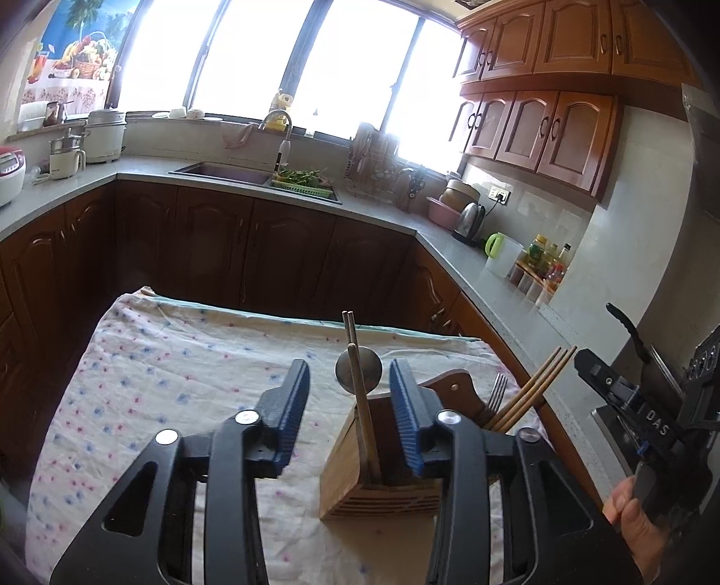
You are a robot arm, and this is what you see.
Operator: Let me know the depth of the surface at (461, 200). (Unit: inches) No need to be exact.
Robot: about 55 inches
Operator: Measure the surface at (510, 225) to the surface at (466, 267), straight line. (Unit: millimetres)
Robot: about 637 millimetres
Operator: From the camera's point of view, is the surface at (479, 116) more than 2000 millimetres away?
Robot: no
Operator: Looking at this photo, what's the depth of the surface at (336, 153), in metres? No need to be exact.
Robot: about 1.45 metres
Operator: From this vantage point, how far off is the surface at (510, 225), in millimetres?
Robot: about 1279 millimetres
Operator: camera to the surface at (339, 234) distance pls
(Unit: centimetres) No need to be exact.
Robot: about 116 centimetres
